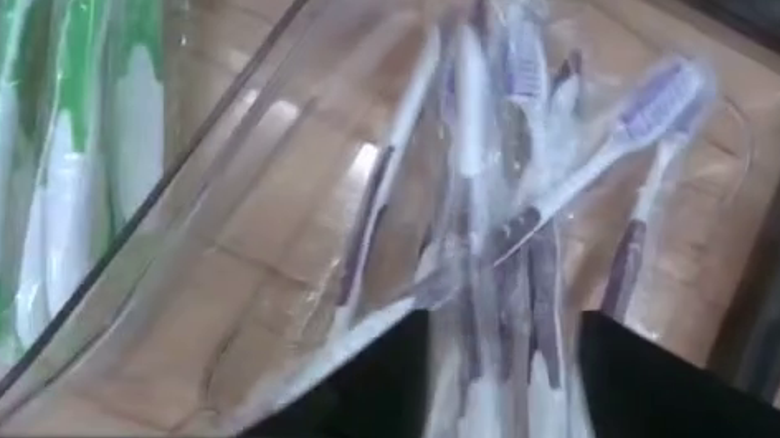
camera to the toothbrush seen at (70, 202) distance pls
Answer in a sentence.
Answer:
The camera is 15.2 cm from the toothbrush seen at (70, 202).
To center the gripper on the toothbrush seen at (70, 202), go left or right? Answer in a sentence.
Answer:
I'd say left.
Up or down in my own frame, to aim at the toothbrush seen at (70, 202)? Answer in a sentence.
Answer:
I'd say up.
